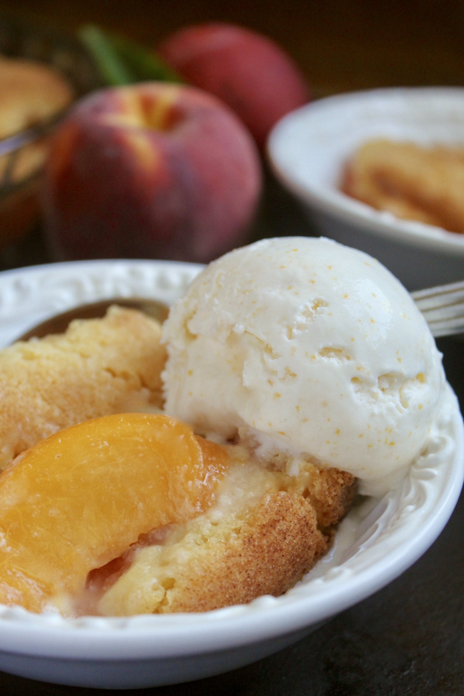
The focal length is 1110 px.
Seen from the camera, which is farther off, the green leaf at (x=143, y=61) or the red blushed peach at (x=150, y=177)?
1. the green leaf
2. the red blushed peach
1
Seen from the camera, which is farther off, the scoop of vanilla ice cream at (x=305, y=356) or point (x=178, y=273)?
1. point (x=178, y=273)
2. the scoop of vanilla ice cream at (x=305, y=356)
1
Seen from the camera, which is farther off, point (x=194, y=154) or point (x=231, y=300)?
1. point (x=194, y=154)
2. point (x=231, y=300)
1
Give the 3D distance separating the green leaf at (x=143, y=61) and the scoop of vanilla ice cream at (x=305, y=356).
1. 0.239 m
2. 0.506 m
1
what depth is point (x=143, y=378) at
1. 0.261 m
2. 0.472 m
1
